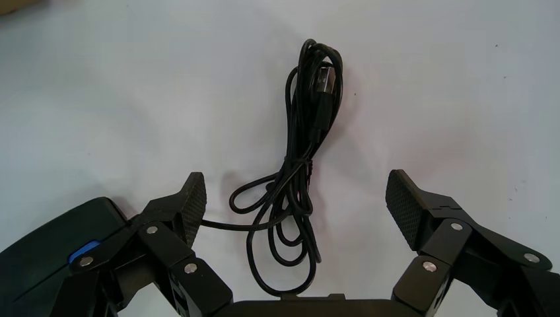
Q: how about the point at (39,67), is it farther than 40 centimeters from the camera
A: No
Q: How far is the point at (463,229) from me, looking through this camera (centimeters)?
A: It's 10.3 centimeters away.
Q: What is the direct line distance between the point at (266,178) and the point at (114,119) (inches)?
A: I get 4.7 inches.
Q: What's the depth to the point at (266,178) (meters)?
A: 0.204 meters.
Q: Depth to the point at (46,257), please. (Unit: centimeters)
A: Roughly 18.4 centimeters.
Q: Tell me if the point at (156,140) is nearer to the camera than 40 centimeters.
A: Yes
